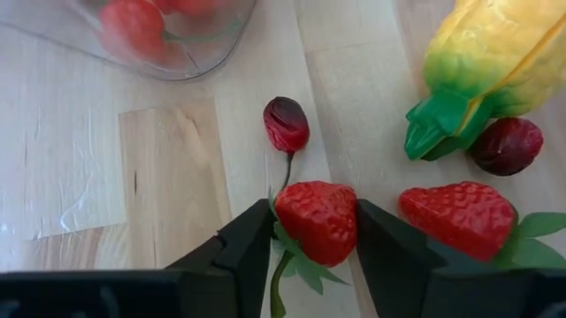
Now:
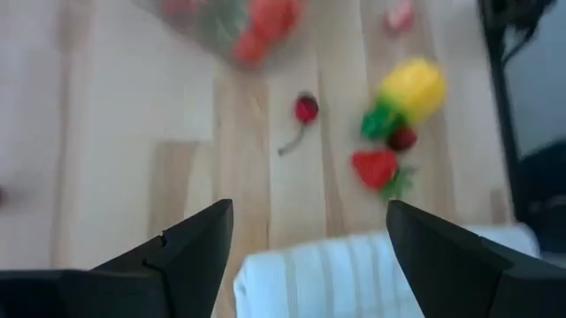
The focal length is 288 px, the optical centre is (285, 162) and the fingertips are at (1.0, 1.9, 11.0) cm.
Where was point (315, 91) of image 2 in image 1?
[304, 88]
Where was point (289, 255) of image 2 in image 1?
out of view
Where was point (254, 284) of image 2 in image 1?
out of view
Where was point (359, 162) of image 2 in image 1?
[419, 209]
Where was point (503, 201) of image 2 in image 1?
out of view
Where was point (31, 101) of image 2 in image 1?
out of view
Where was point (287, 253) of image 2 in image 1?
out of view
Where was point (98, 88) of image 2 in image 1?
out of view
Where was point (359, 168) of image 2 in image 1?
[423, 220]
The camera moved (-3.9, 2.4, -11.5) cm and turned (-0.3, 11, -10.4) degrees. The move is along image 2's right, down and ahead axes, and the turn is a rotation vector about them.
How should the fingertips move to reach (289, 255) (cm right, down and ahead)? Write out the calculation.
In image 1: out of view, so can't triangulate
Depth ≈ 18.9 cm
Right of the camera = (x - centre x) × depth / focal length = (289 - 285) × 18.9 / 288 = 0.3 cm
Down from the camera = (y - centre y) × depth / focal length = (255 - 162) × 18.9 / 288 = 6.1 cm
Offset = (right, down, depth) - fingertips = (0.3, 6.1, 18.9) - (1.0, 1.9, 11.0) = (-0.7, 4.2, 7.9) cm
Is that point where the fingertips would close? no
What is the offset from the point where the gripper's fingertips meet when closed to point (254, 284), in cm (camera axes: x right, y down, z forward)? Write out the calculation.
In image 1: out of view, so can't triangulate
Depth ≈ 18.0 cm
Right of the camera = (x - centre x) × depth / focal length = (254 - 285) × 18.0 / 288 = -1.9 cm
Down from the camera = (y - centre y) × depth / focal length = (284 - 162) × 18.0 / 288 = 7.6 cm
Offset = (right, down, depth) - fingertips = (-1.9, 7.6, 18.0) - (1.0, 1.9, 11.0) = (-2.9, 5.7, 7.0) cm
Is that point where the fingertips would close? no
